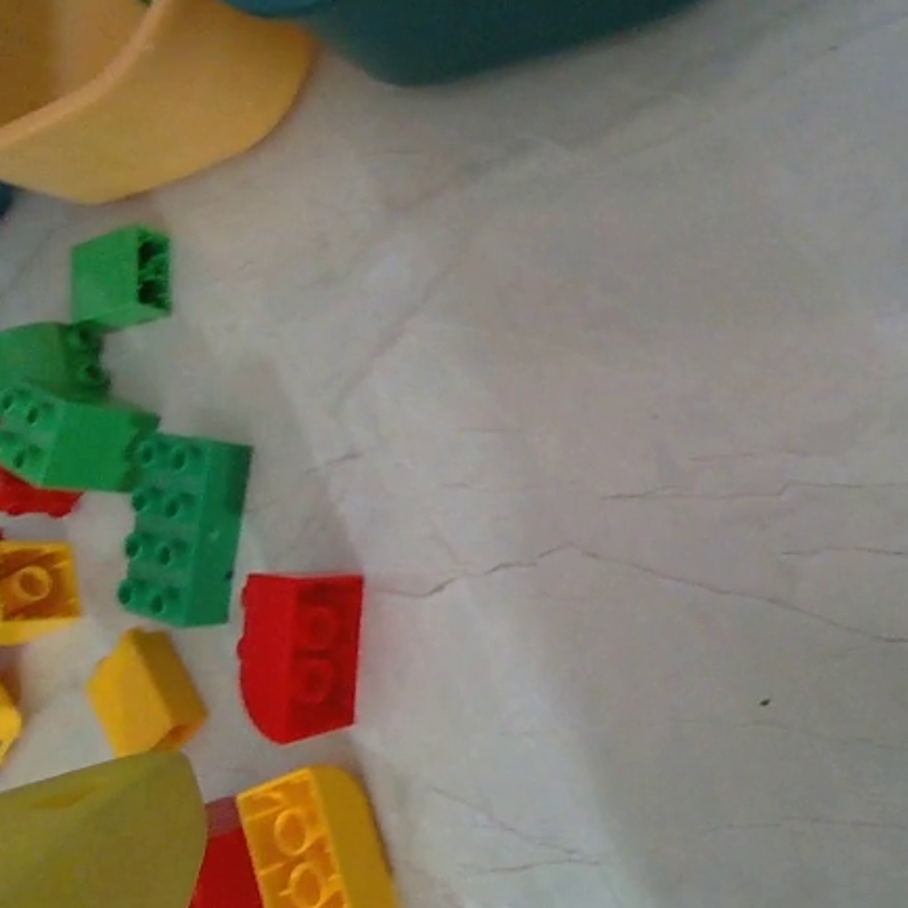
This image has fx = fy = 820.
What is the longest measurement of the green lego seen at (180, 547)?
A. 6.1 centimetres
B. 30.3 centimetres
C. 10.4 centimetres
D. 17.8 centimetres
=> A
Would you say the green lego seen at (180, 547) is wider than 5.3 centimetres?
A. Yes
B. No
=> B
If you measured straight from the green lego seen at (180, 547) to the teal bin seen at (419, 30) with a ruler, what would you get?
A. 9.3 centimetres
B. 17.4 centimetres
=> B
